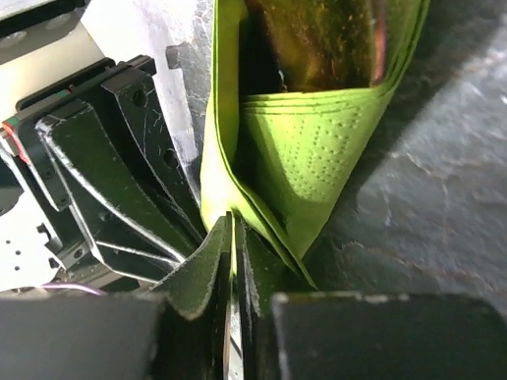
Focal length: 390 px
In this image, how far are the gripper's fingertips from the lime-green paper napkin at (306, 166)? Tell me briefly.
Close to 6.6cm.
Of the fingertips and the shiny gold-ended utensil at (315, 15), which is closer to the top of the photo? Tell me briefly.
The shiny gold-ended utensil at (315, 15) is closer to the top edge than the fingertips.
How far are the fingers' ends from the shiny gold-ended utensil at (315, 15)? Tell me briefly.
9.1cm from the fingertips.
